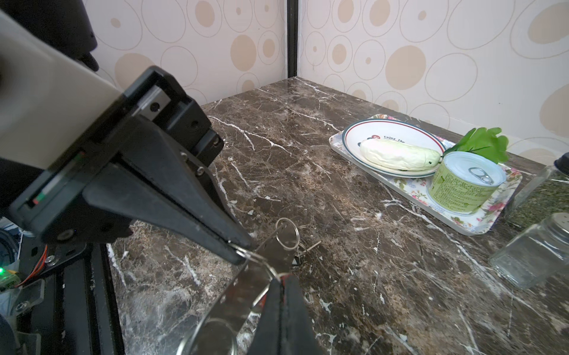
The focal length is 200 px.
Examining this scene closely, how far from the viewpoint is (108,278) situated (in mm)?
261

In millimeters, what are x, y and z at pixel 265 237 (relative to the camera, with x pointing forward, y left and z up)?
(294, 28, -87)

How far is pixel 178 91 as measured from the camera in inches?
5.02

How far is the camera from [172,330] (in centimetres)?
21.5

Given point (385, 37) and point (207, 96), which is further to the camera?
point (207, 96)

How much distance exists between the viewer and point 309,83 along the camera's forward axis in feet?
2.488

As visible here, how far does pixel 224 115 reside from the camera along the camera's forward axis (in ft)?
1.901

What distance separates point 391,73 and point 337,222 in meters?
0.504

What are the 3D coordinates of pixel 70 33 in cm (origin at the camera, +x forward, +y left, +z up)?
(12.0, 12.9, 8.1)

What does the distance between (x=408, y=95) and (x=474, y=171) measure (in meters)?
0.362

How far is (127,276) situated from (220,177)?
193mm

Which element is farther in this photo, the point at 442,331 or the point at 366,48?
the point at 366,48

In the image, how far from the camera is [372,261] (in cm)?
26.5

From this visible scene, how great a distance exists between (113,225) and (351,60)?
742 millimetres

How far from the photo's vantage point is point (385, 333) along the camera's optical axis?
210 mm

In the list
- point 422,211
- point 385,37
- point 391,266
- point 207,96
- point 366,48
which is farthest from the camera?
point 207,96

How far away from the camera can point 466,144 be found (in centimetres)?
32.3

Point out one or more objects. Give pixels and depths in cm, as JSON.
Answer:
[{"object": "marble desk", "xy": [339, 215], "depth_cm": 31.9}, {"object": "floral tray", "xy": [480, 216], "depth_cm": 30.9}]
